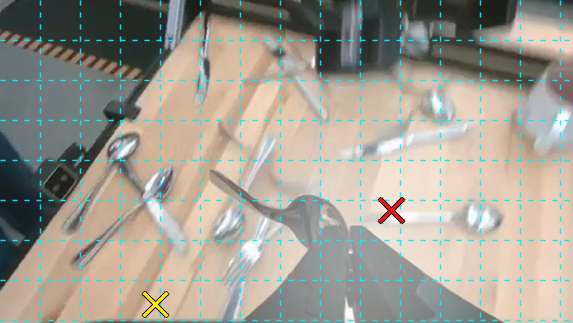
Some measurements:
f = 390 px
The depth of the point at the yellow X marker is 0.485 m.
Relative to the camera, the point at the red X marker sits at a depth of 0.540 m.
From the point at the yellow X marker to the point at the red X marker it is 0.337 m.
